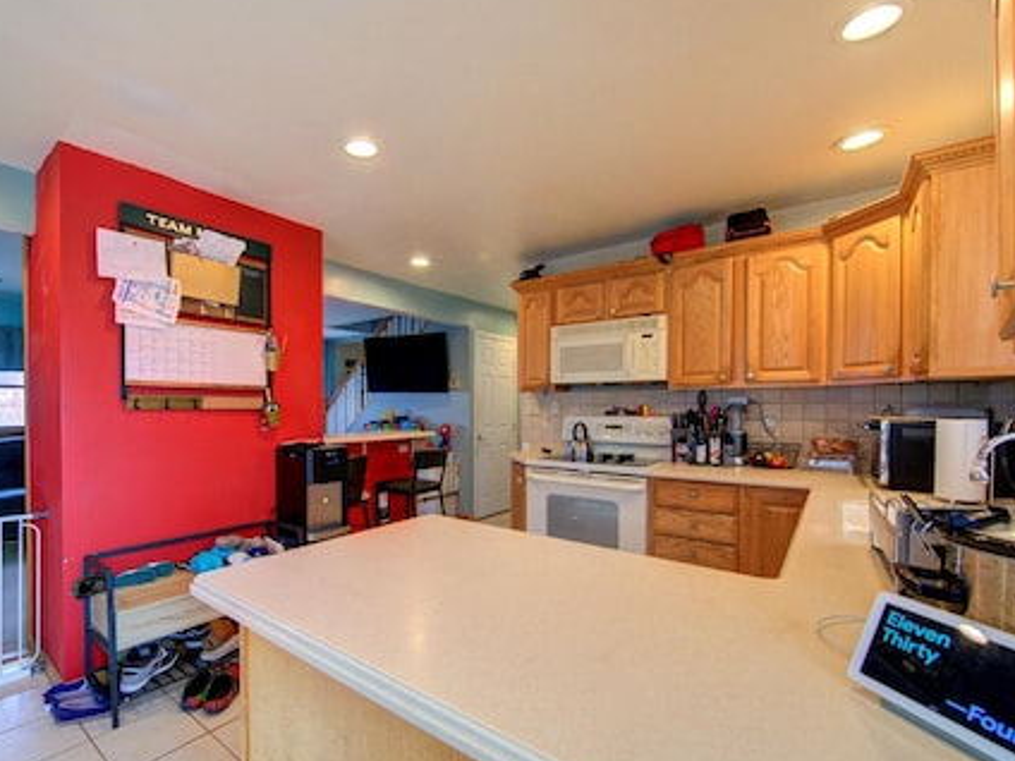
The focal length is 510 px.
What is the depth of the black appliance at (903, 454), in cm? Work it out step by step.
Endpoints: (903, 415), (903, 491)
Physical span ≈ 31.5 cm
Span in pixels = 491 − 415 = 76 px
Depth = focal length × physical span / span in pixels = 510 × 31.5 / 76 = 211.4 cm
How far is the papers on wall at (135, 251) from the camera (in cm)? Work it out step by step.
Endpoints: (95, 254), (167, 254)
Physical span ≈ 32.3 cm
Span in pixels = 167 − 95 = 72 px
Depth = focal length × physical span / span in pixels = 510 × 32.3 / 72 = 228.8 cm
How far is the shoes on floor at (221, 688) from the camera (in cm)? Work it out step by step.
Endpoints: (235, 661), (213, 715)
Physical span ≈ 25.5 cm
Span in pixels = √((235 − 213)² + (715 − 661)²) = 58 px
Depth = focal length × physical span / span in pixels = 510 × 25.5 / 58 = 224.2 cm
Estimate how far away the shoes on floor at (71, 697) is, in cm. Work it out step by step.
Endpoints: (45, 707), (103, 694)
Physical span ≈ 24.9 cm
Span in pixels = √((103 − 45)² + (707 − 694)²) = 59 px
Depth = focal length × physical span / span in pixels = 510 × 24.9 / 59 = 215.2 cm
